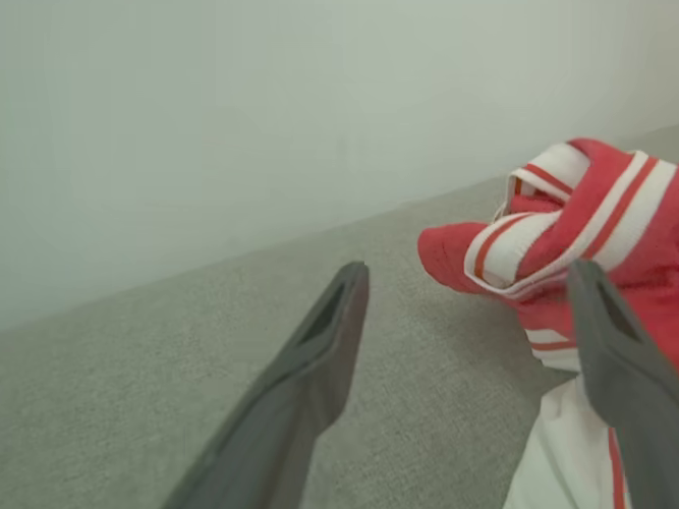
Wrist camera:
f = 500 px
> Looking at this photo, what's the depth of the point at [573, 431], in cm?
15.6 centimeters
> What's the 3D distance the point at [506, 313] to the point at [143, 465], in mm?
170 millimeters
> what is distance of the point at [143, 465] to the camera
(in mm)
206 millimeters
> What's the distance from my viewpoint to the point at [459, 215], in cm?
35.2 centimeters
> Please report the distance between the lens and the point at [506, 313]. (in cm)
24.1 centimeters
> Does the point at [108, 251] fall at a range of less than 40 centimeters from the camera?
nope
